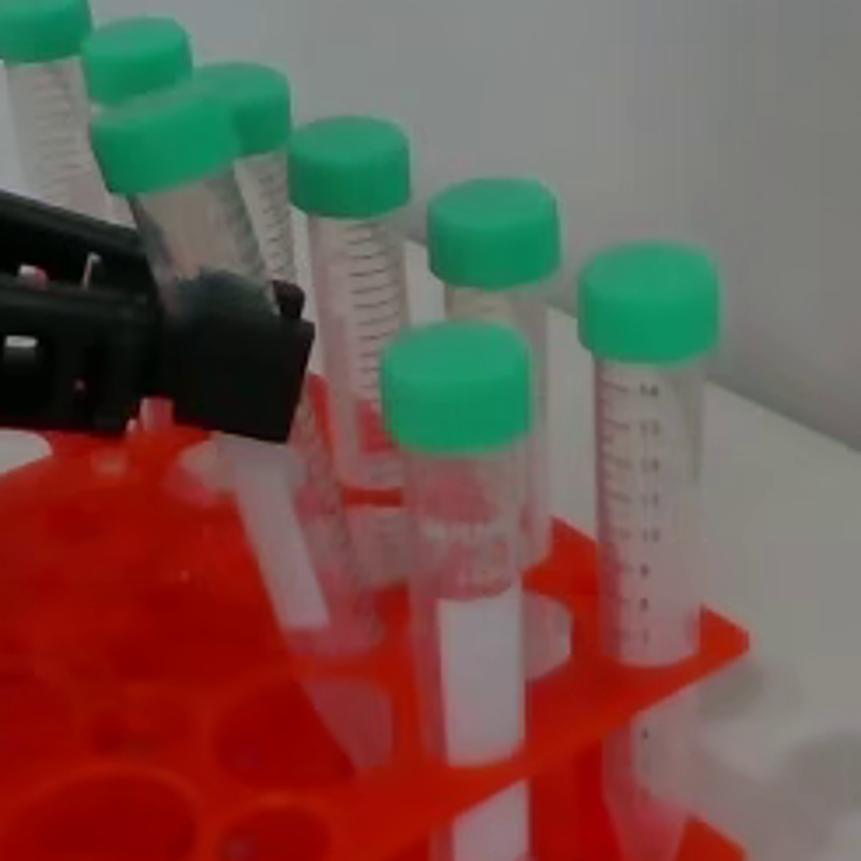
### What's the depth of the green cap at (649, 302) in this frame, in inches?
11.6 inches

### Can you estimate how wide the green cap at (649, 302) actually is, in inches?
0.8 inches

